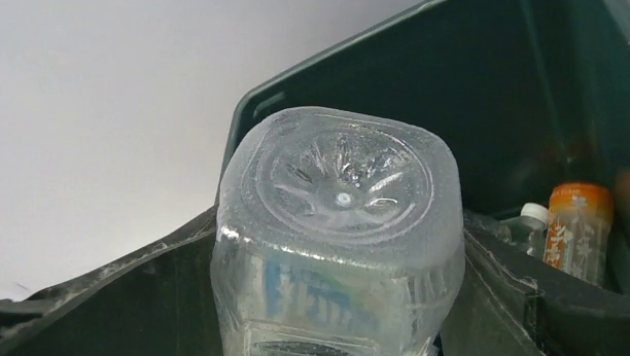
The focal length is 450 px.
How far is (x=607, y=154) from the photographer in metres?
0.410

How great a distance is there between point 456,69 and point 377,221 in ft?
1.002

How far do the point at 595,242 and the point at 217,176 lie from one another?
1.637 feet

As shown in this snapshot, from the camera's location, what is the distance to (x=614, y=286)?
0.454 m

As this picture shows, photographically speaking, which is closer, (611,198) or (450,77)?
(450,77)

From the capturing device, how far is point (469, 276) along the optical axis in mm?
102

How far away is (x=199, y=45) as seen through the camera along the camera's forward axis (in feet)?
1.615

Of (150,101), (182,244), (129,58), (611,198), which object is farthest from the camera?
(150,101)

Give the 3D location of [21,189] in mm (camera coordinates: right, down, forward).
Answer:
(-434, 17, 682)

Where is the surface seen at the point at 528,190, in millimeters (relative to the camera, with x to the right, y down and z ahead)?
(257, 16, 518)

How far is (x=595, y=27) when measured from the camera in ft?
0.937

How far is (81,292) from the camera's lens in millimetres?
77

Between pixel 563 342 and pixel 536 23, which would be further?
pixel 536 23

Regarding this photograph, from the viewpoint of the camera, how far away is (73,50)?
19.47 inches

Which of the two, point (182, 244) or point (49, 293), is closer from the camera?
point (49, 293)

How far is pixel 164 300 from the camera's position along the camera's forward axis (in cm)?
8.8

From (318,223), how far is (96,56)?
19.03 inches

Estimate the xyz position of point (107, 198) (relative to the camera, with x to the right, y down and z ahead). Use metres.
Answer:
(-0.321, 0.030, 0.710)

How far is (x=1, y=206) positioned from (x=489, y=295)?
2.640ft

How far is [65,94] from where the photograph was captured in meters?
0.541

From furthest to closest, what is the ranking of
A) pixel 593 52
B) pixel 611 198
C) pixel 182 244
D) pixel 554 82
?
pixel 611 198, pixel 554 82, pixel 593 52, pixel 182 244

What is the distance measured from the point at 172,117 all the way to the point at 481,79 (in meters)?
0.383

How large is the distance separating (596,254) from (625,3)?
0.951 feet
